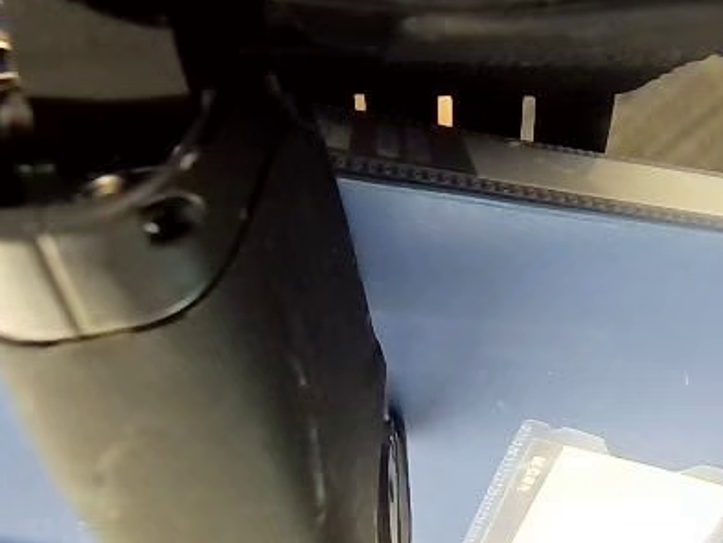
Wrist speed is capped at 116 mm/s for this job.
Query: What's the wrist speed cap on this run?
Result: 116 mm/s
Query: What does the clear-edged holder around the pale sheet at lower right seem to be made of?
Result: Clear plastic, it seems
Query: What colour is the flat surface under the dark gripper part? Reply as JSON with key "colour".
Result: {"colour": "blue"}
Query: Give the depth of point <436, 194> relative to the camera. Use mm. Digits only.
Result: 75
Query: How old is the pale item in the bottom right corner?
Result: I can't tell its age from the photo.
